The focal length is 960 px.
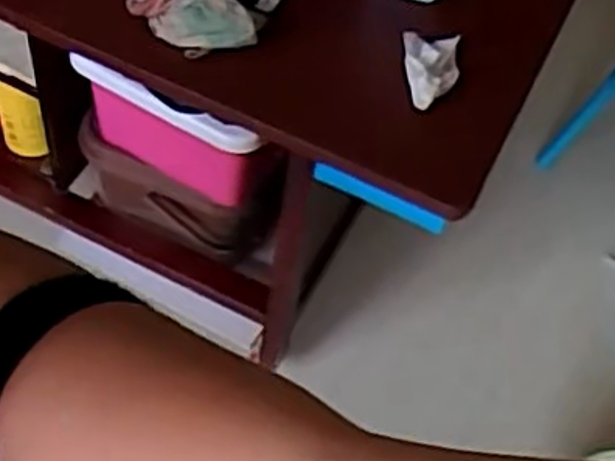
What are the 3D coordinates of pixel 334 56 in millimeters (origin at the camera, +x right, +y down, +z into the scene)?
(31, -206, 1138)

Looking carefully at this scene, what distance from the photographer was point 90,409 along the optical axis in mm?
243

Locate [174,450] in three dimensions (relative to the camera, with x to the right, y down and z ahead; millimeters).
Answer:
(-32, 53, 230)

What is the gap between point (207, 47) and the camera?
1.007m

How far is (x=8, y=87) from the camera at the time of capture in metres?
1.318

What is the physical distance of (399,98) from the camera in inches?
44.90

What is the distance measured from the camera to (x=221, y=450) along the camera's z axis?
224mm

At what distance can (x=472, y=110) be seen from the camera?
3.677 feet

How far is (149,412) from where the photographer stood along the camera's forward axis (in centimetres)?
23.7

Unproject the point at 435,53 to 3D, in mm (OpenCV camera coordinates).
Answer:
(133, -185, 1013)

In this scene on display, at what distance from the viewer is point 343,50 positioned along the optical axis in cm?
113.6

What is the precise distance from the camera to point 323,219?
1483 mm
